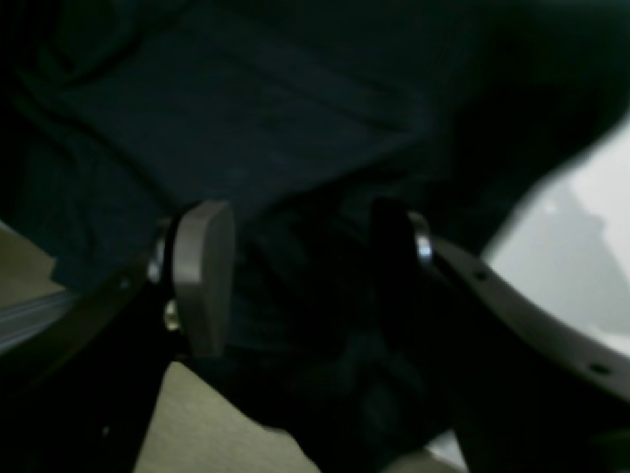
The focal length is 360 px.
> What depth does the camera see the surface at <625, 322> at?
a. 15 centimetres
b. 10 centimetres
a
> Give me the depth of the surface at <573, 195>.
a. 15 centimetres
b. 4 centimetres
c. 8 centimetres
a
> So how far away from us is the surface at <400, 37> in this picture?
a. 26 centimetres
b. 7 centimetres
c. 11 centimetres
d. 17 centimetres
d
